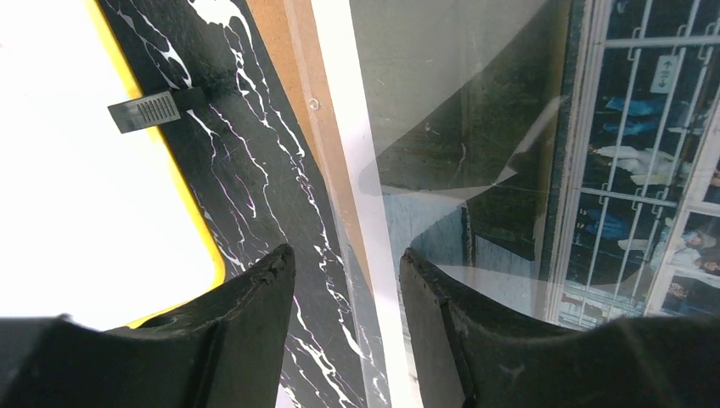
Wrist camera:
**Question:** Depth reading at the backing board @ 292,76? Roughly is fine.
**Answer:** Approx. 13 cm

**Question:** I want to know how far the spot at 289,280 is from the camera. Roughly is fine.
**Answer:** Approx. 14 cm

**Question:** How much distance separates the camera from the spot at 132,46? Roughly is fine.
**Answer:** Approx. 19 cm

**Question:** Out of the spot at 616,111 and the spot at 610,331, which one is the farther away?
**Answer:** The spot at 616,111

